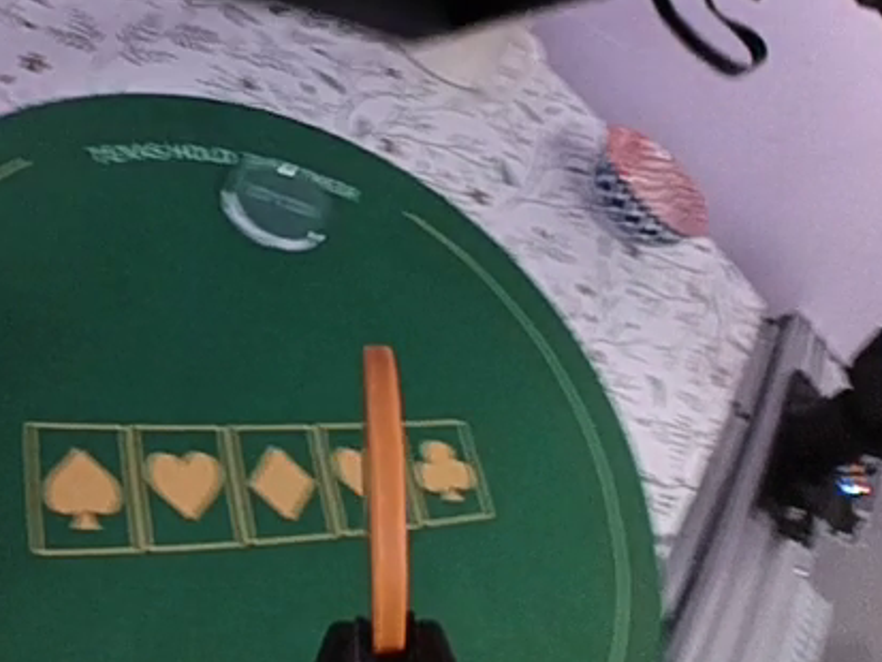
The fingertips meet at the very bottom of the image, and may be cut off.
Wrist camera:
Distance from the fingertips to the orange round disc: 3.1 cm.
